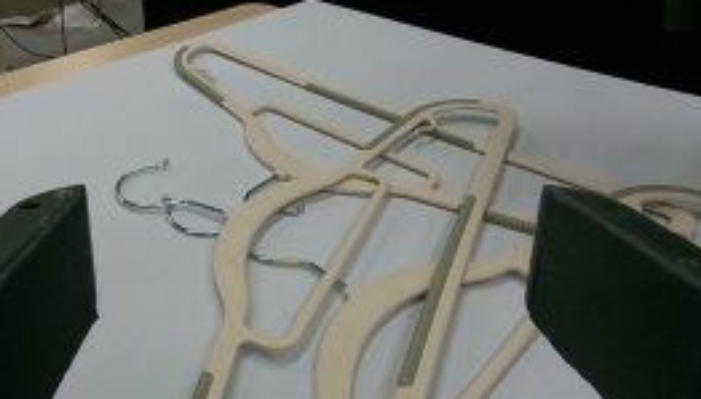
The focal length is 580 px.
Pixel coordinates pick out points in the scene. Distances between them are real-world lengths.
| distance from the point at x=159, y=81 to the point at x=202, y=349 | 296 millimeters |
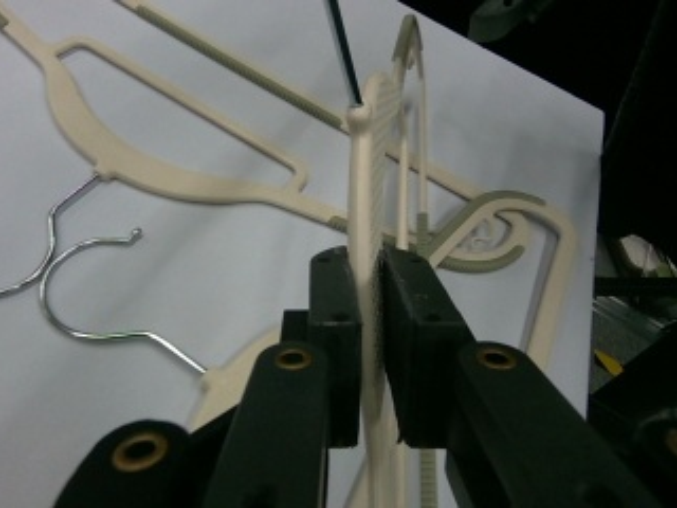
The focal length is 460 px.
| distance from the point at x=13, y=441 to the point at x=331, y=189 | 180 millimeters |
